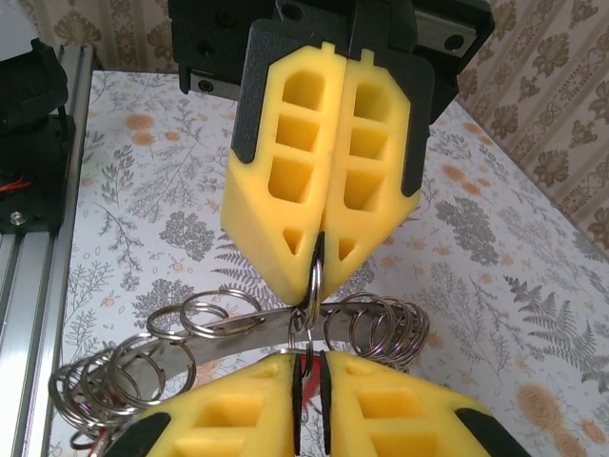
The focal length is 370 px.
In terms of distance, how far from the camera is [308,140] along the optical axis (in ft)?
0.32

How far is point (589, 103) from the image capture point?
593 mm

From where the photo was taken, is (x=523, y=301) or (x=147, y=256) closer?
(x=147, y=256)

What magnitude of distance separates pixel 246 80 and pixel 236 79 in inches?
2.03

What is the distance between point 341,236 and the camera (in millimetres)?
93

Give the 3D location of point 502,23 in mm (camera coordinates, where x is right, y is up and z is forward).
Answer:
(389, 407, 730)

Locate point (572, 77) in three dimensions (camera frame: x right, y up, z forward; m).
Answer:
(0.445, 0.252, 0.616)

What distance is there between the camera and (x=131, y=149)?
0.49 meters

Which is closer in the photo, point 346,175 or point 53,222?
point 346,175

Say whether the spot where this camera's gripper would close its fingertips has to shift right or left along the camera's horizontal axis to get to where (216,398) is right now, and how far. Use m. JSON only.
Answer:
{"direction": "left", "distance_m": 0.018}

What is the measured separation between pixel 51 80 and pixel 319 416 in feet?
1.32

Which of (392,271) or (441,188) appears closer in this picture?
(392,271)

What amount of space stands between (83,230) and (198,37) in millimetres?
349

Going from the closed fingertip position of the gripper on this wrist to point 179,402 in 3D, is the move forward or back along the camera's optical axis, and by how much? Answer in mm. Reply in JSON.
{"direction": "back", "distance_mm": 27}

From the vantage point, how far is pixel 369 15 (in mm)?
101

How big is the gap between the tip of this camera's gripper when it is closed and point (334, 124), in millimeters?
62

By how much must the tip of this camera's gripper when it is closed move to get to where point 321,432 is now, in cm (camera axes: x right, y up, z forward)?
(1.1, -13.8, 22.1)

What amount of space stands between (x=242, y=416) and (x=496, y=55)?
0.88m

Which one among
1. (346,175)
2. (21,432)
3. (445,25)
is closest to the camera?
(346,175)

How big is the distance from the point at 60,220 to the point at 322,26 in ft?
1.31

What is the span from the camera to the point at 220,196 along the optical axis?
47.0cm

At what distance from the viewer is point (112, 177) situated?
0.45 m

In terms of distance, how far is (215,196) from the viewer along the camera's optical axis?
18.46 inches

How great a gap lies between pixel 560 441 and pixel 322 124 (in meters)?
0.42

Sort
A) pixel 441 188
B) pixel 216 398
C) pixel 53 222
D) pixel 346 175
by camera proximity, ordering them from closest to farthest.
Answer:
pixel 216 398, pixel 346 175, pixel 53 222, pixel 441 188

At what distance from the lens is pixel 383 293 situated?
1.394ft

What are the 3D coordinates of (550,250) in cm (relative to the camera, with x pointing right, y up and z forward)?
(35.6, -3.3, 53.8)
